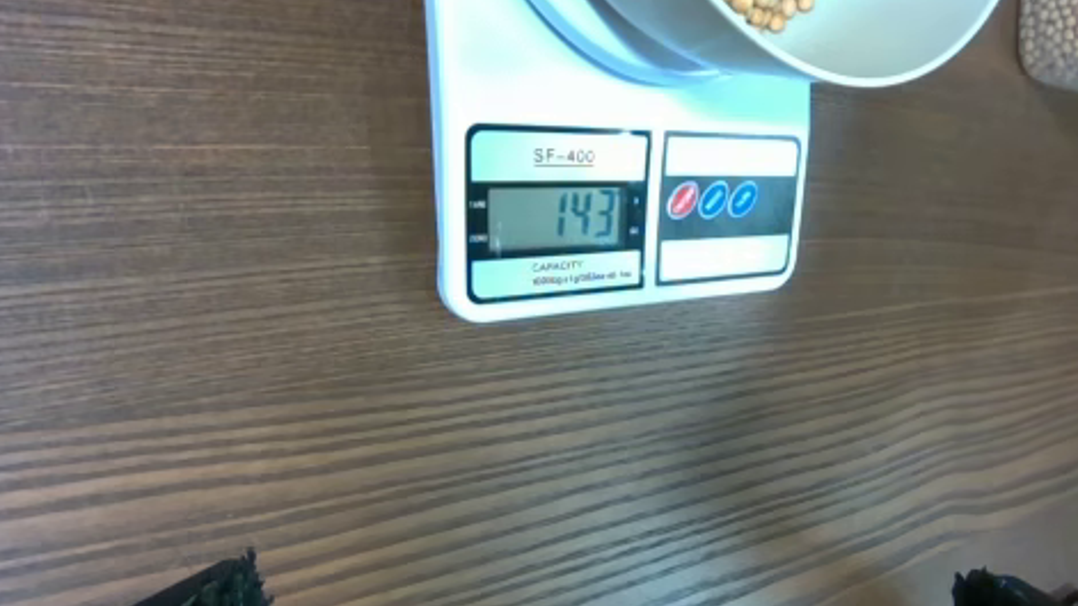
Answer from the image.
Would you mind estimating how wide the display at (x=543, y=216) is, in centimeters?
The display at (x=543, y=216): about 1.9 cm.
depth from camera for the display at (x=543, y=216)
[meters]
Roughly 0.241 m.
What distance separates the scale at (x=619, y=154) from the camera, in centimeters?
The depth is 25.1 cm.
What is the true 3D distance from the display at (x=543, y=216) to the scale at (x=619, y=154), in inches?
Looks like 1.4 in.
